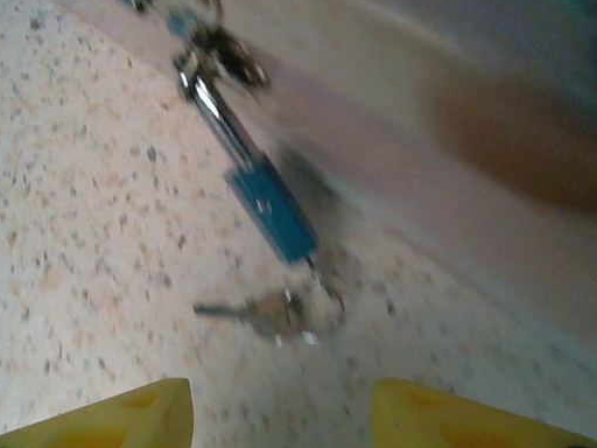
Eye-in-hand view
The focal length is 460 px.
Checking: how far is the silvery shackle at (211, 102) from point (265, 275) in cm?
5.6cm

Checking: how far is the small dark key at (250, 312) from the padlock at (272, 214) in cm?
3.5cm

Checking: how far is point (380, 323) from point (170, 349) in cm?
5.6cm

